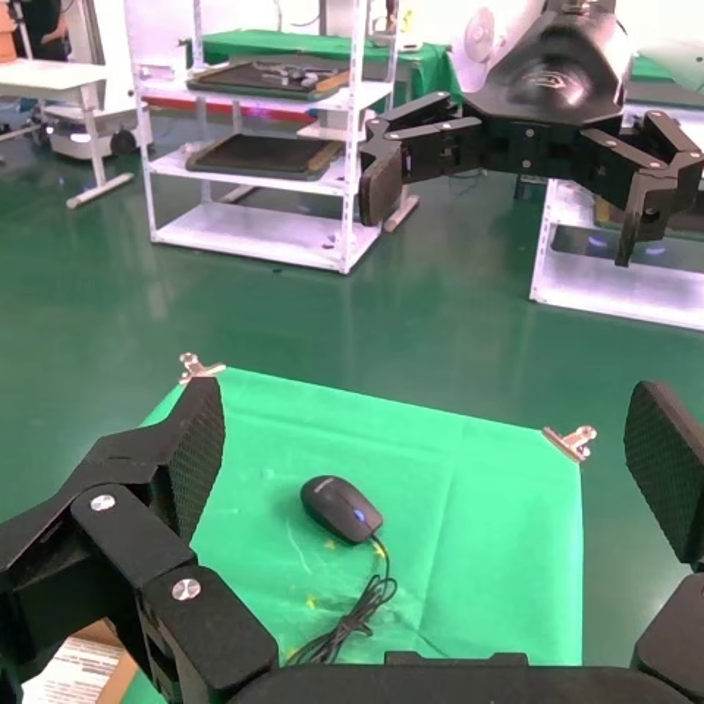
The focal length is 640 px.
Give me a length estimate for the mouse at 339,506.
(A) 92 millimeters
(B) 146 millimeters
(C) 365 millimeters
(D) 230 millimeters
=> (A)
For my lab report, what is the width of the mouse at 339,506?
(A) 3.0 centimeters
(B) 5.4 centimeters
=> (B)
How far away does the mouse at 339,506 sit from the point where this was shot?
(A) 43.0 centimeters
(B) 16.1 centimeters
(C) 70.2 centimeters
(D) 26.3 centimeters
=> (C)
